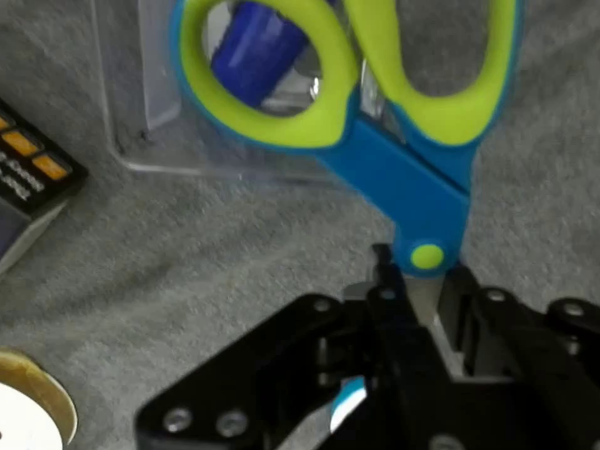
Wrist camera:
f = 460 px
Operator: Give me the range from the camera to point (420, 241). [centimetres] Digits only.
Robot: 14
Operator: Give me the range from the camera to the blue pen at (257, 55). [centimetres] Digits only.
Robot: 17
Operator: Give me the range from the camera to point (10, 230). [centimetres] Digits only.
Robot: 22
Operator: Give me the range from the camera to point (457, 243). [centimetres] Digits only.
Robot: 14
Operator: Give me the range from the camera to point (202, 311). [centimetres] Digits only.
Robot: 30
